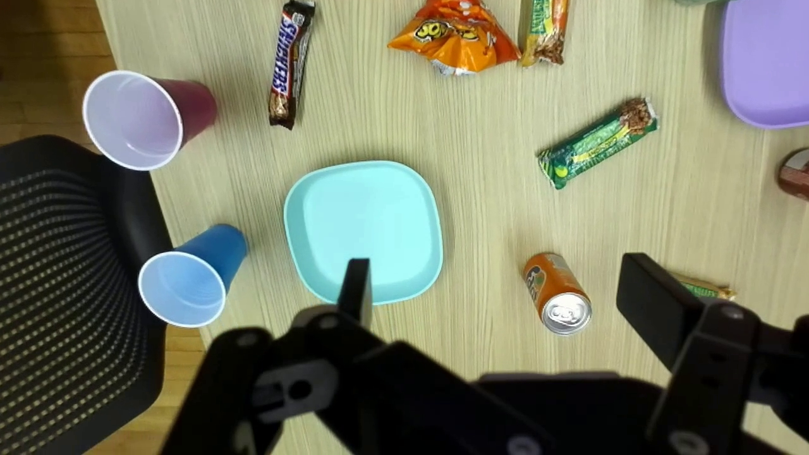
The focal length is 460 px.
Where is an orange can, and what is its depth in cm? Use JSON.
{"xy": [555, 294], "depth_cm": 49.2}
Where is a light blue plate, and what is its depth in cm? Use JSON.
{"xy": [366, 220], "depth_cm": 58.1}
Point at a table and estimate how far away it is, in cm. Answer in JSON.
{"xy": [481, 127], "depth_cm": 53.6}
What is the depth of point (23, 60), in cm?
130.1
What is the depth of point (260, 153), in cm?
55.7
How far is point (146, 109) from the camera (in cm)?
48.4
